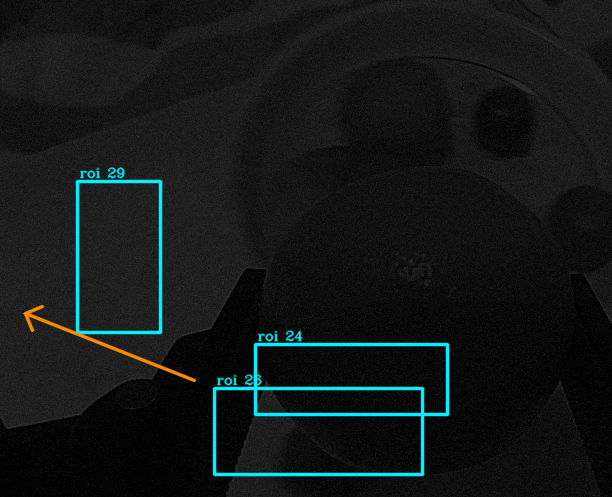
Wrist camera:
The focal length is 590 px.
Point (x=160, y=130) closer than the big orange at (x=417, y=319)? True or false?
false
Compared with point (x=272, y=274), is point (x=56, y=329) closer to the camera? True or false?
false
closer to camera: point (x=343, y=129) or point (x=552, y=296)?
point (x=552, y=296)
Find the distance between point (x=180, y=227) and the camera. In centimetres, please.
roughly 27.9 centimeters
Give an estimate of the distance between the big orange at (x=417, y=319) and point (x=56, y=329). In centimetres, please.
roughly 22.6 centimeters
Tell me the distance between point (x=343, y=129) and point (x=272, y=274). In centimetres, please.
roughly 17.0 centimeters
